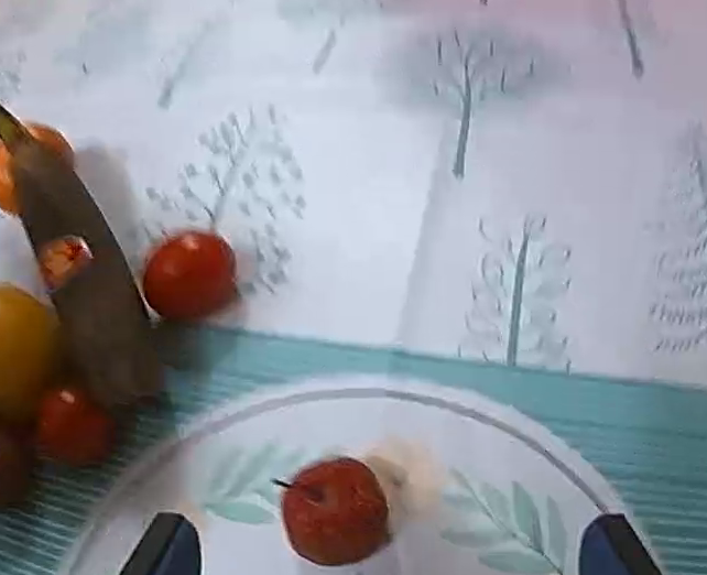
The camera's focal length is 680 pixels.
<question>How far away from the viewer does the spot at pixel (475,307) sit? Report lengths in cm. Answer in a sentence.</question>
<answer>The distance from the camera to the spot at pixel (475,307) is 24.1 centimetres.</answer>
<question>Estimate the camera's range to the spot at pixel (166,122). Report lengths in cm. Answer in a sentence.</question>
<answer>In camera coordinates, the spot at pixel (166,122) has a depth of 33.7 centimetres.</answer>
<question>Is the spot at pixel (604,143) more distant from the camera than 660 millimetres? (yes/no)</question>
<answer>no</answer>
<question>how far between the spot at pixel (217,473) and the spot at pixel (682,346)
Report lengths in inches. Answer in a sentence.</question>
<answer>distance from the spot at pixel (217,473) to the spot at pixel (682,346) is roughly 6.6 inches</answer>
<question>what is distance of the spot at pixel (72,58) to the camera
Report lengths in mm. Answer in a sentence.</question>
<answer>Looking through the camera, the spot at pixel (72,58) is about 403 millimetres away.</answer>
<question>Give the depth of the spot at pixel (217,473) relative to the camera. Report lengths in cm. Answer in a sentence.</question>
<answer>Along the camera's viewing axis, the spot at pixel (217,473) is 21.5 centimetres out.</answer>
